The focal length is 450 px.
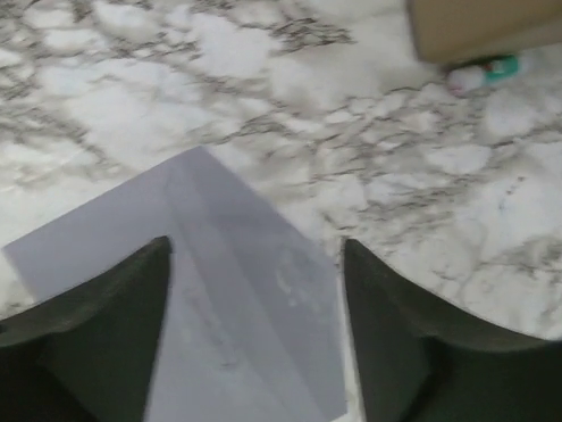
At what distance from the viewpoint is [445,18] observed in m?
0.32

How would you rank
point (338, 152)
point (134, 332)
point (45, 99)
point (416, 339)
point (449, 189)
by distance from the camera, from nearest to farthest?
point (416, 339)
point (134, 332)
point (45, 99)
point (338, 152)
point (449, 189)

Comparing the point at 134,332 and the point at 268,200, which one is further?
the point at 268,200

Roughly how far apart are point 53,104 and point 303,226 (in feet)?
0.58

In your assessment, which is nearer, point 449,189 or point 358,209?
point 358,209

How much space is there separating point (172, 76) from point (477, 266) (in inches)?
11.66

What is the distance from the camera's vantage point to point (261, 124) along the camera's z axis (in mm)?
306

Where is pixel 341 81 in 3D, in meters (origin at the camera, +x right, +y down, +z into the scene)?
(0.045, -0.097, 0.331)

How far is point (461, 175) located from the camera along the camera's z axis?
38.1 centimetres

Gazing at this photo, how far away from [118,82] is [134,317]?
0.20 metres

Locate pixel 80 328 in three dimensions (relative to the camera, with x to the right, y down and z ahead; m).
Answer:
(-0.035, 0.021, 0.078)

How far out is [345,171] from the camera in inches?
13.15

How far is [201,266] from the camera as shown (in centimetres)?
28.8

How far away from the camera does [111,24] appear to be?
0.27 meters

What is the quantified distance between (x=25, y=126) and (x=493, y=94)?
372 millimetres

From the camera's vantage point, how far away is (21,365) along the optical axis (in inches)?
2.39

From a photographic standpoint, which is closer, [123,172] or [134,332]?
[134,332]

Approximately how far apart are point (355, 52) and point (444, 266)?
0.619 ft

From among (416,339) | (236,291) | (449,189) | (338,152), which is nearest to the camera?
(416,339)

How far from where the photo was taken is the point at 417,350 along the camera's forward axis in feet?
0.23

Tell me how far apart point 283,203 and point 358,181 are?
64mm

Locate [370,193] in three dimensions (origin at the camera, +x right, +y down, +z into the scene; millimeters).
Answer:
(69, -13, 343)

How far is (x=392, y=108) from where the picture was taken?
0.35 metres
